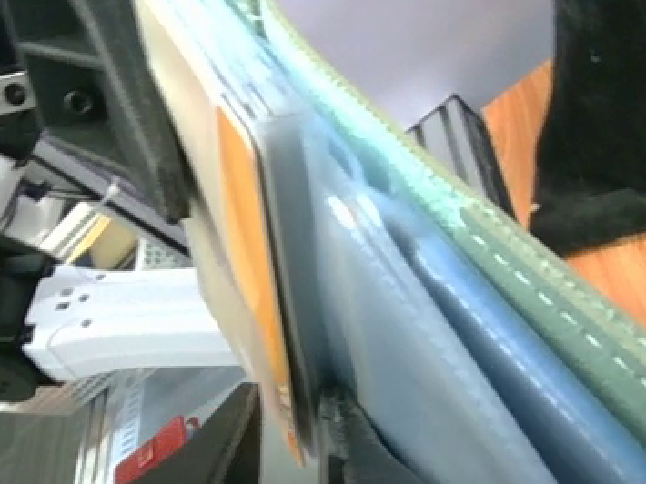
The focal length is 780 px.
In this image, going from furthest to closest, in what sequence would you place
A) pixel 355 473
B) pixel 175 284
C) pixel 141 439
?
pixel 141 439 → pixel 175 284 → pixel 355 473

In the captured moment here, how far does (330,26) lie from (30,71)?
1.706ft

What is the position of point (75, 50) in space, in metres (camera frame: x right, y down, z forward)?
(-0.057, -0.044, 0.183)

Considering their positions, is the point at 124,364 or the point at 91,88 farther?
the point at 124,364

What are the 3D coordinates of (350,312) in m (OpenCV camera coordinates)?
(0.004, 0.010, 0.112)

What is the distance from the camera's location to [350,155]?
10.5 centimetres

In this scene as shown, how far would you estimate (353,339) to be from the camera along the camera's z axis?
11.5 centimetres

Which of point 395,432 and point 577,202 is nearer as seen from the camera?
point 395,432

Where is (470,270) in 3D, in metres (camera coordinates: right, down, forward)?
(0.018, 0.004, 0.096)

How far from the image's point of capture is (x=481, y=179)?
25.44 inches

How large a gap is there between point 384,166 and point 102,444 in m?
0.862

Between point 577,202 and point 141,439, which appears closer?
point 577,202

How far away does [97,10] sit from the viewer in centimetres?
15.3

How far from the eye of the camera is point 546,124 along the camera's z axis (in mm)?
560

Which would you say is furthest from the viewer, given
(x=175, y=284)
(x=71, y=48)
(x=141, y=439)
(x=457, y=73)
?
(x=141, y=439)

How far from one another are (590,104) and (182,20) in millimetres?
422

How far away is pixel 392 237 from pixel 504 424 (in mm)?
28

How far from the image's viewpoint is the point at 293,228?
11.0 centimetres

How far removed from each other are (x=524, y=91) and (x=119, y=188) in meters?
0.386

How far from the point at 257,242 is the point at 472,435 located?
41mm

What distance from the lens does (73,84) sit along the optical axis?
19.3 centimetres

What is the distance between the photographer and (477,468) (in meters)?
0.096

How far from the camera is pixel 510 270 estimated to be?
93 mm
